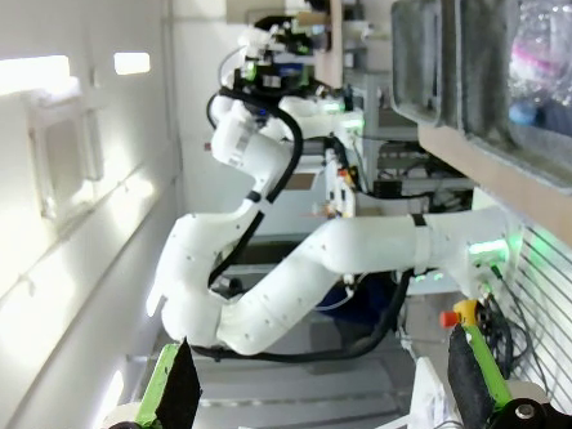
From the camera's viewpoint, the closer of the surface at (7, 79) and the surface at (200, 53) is the surface at (7, 79).
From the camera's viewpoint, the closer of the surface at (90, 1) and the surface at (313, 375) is the surface at (90, 1).
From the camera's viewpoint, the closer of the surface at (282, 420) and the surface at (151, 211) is the surface at (282, 420).
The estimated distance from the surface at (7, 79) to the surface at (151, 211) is 7.3 ft.
